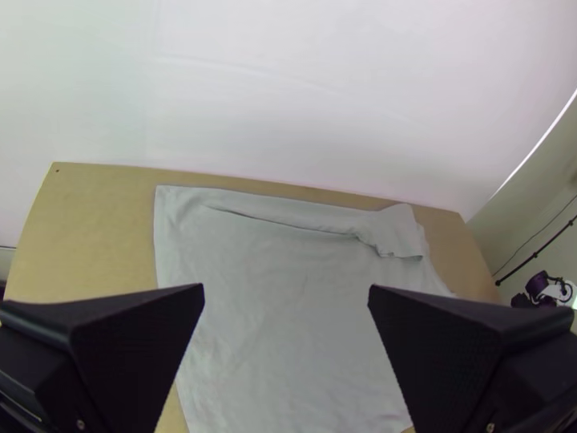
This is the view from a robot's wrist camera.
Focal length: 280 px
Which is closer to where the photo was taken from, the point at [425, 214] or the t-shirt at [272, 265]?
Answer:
the t-shirt at [272, 265]
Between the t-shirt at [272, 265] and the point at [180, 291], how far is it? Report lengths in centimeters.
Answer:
around 39.6 cm
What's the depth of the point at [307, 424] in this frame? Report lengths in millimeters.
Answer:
around 315 mm
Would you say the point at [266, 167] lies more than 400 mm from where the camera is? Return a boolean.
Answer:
true
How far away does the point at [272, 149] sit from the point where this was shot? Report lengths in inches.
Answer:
around 21.9 in
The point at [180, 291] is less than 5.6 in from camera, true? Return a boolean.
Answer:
true
